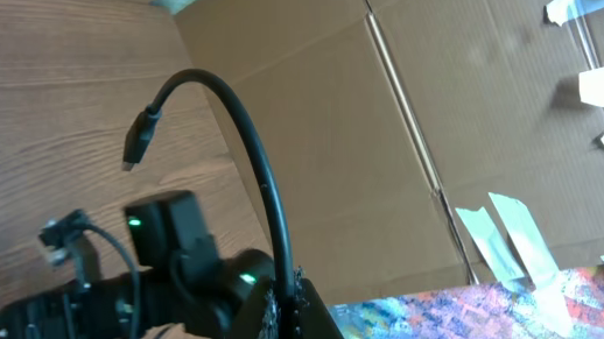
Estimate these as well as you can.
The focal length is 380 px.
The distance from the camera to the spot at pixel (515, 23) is 661 mm.
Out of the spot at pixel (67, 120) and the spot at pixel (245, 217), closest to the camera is the spot at pixel (67, 120).
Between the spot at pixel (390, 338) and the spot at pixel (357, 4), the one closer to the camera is the spot at pixel (357, 4).
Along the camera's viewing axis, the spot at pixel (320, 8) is 775 mm out.
